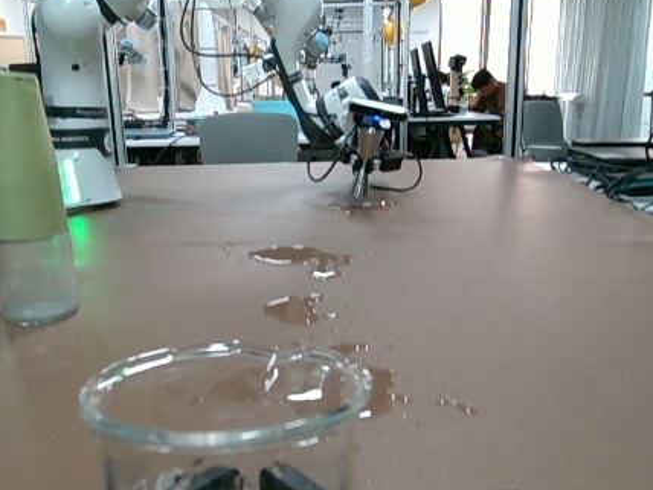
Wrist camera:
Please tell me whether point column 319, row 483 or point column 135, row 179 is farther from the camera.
Point column 135, row 179.
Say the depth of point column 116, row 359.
Roughly 0.481 metres.
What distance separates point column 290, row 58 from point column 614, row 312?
Roughly 0.926 metres.
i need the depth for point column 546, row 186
Roughly 1.260 metres.
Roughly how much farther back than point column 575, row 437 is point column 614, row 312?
Roughly 0.201 metres.
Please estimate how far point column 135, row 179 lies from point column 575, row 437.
Roughly 1.339 metres.
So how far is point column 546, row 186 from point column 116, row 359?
Roughly 1.028 metres.
